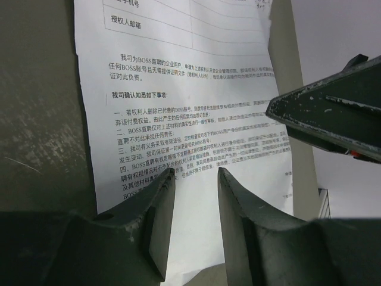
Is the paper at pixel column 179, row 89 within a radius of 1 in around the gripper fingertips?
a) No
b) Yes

a

